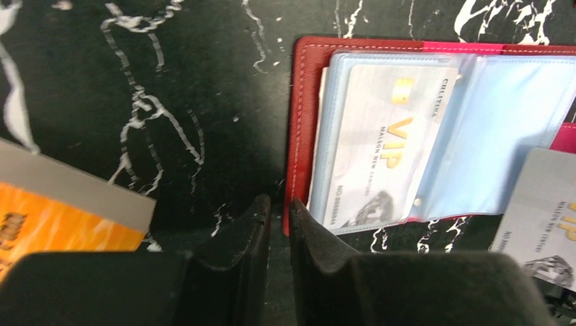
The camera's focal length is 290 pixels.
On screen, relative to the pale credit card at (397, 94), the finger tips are lower.
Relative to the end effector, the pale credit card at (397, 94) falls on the right.
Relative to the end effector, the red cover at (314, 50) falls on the right.
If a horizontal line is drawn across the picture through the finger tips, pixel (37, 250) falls below it.
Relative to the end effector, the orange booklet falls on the left.
